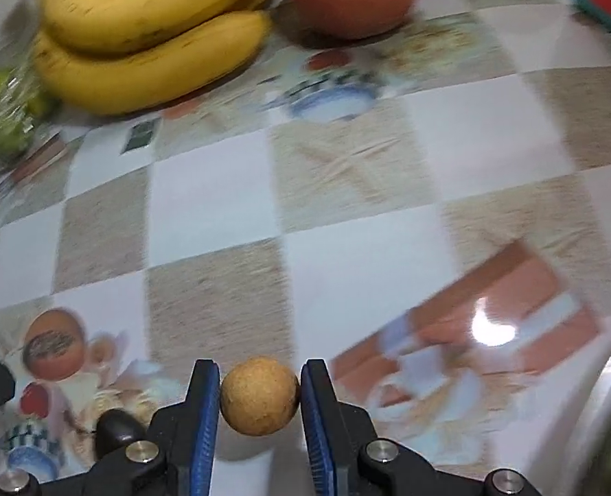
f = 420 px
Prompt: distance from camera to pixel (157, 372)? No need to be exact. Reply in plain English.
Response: Seen from the camera, pixel (157, 372) lies at a depth of 167 millimetres.

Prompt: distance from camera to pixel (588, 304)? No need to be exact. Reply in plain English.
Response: Seen from the camera, pixel (588, 304) lies at a depth of 133 millimetres.

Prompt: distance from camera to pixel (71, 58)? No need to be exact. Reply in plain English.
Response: Seen from the camera, pixel (71, 58) lies at a depth of 229 millimetres.

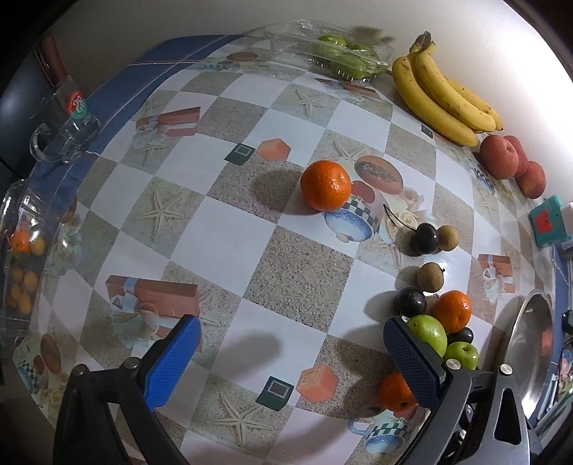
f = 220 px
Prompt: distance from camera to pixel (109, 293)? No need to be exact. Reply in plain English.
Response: Seen from the camera, pixel (109, 293) lies at a depth of 142 millimetres.

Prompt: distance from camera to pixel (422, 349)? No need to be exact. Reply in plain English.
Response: Seen from the camera, pixel (422, 349) lies at a depth of 74 millimetres.

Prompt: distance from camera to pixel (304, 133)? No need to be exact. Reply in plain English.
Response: Seen from the camera, pixel (304, 133) lies at a depth of 200 millimetres.

